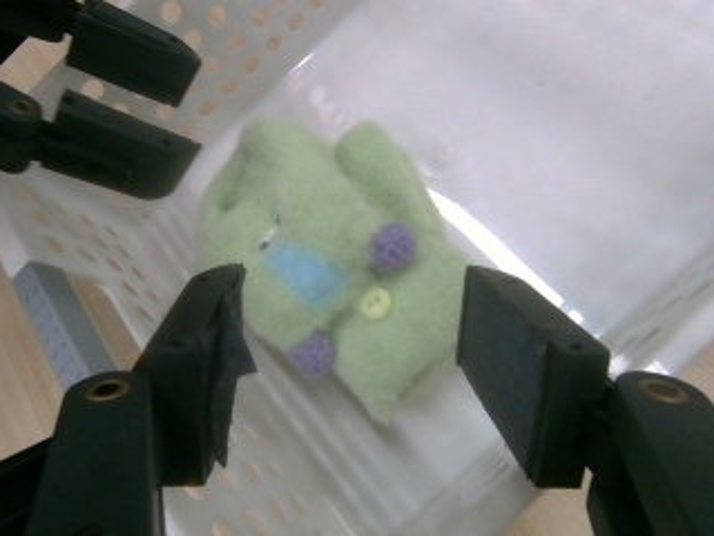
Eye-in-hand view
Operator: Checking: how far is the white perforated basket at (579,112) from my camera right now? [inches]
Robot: 7.7 in
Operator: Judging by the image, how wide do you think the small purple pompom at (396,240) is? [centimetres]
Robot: 1.4 cm
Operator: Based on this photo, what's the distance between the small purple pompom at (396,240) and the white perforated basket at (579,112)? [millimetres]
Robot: 105 mm
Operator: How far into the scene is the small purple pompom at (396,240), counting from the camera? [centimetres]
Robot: 15.8 cm
